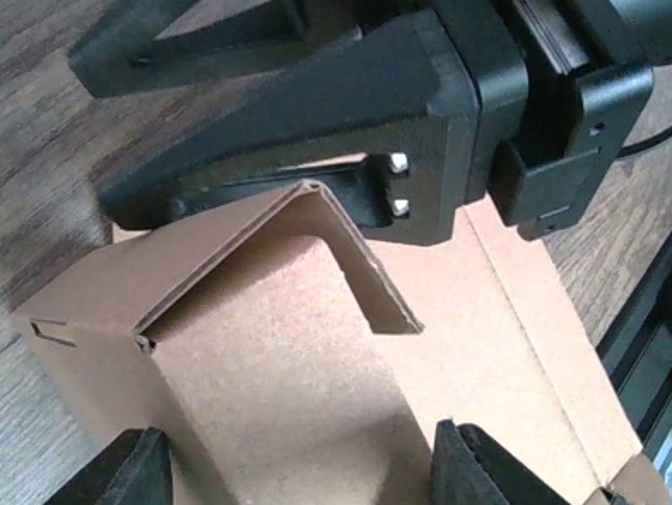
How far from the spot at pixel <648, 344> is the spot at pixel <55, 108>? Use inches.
Just about 11 in.

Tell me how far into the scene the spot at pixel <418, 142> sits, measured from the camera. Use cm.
Maybe 12 cm.

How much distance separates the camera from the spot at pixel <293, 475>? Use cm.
Its depth is about 9 cm.

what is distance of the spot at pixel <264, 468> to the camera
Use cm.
Around 9 cm.

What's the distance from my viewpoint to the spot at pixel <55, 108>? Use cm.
About 20 cm from the camera.

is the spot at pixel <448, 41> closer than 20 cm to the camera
yes

